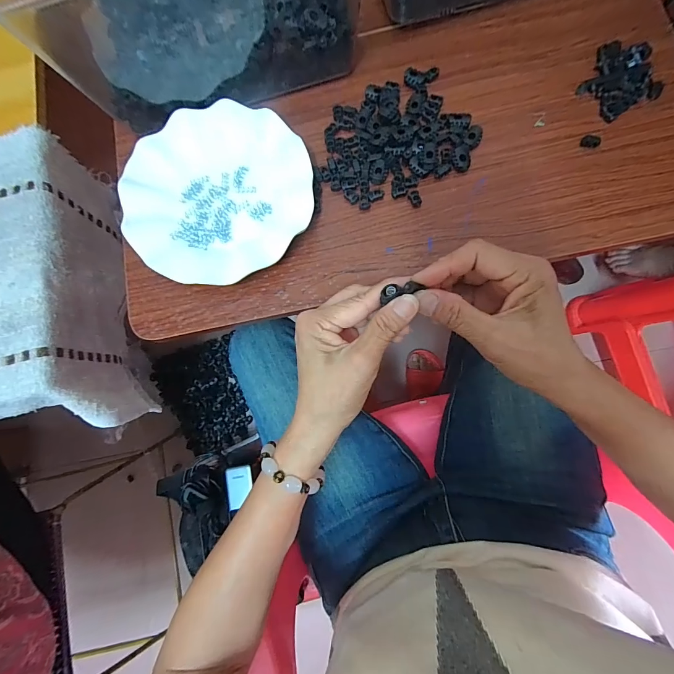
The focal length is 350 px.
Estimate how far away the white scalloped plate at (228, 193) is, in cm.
34.3
